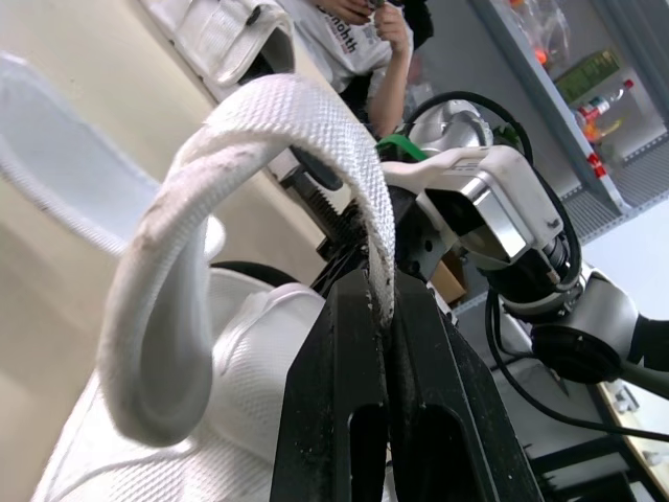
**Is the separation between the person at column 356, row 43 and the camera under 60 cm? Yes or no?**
No.

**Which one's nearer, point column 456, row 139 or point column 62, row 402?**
Point column 62, row 402.

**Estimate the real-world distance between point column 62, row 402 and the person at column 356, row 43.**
Approx. 112.1 cm.

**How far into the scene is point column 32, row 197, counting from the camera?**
Approx. 11.1 cm.

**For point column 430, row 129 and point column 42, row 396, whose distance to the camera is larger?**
Point column 430, row 129.

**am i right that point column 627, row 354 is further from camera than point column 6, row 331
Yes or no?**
Yes.

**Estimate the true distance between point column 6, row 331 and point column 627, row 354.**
Approx. 35.1 cm.

